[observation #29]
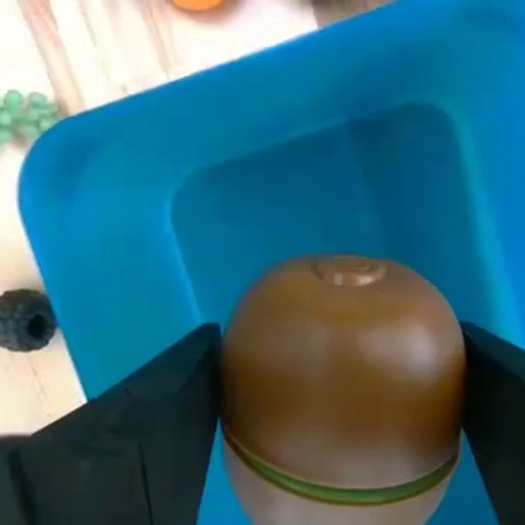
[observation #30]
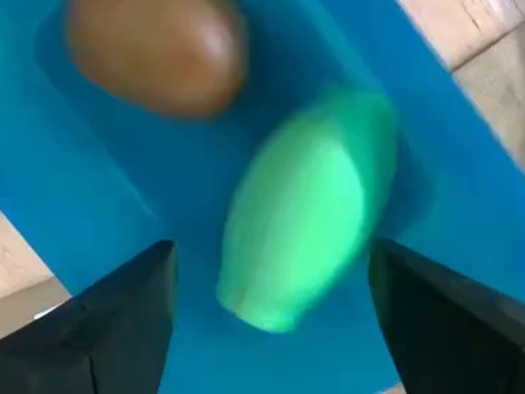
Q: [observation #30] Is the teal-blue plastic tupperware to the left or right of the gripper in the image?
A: left
